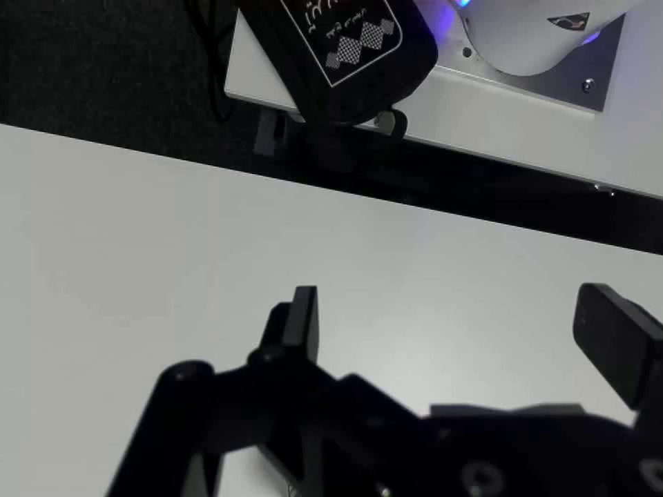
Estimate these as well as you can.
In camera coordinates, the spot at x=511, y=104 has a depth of 0.557 m.
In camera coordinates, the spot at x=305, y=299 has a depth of 0.145 m.
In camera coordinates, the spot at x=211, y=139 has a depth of 1.279 m.
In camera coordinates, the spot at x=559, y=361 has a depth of 0.592 m.
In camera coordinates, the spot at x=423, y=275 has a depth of 0.564 m.
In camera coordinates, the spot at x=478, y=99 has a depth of 0.552 m.
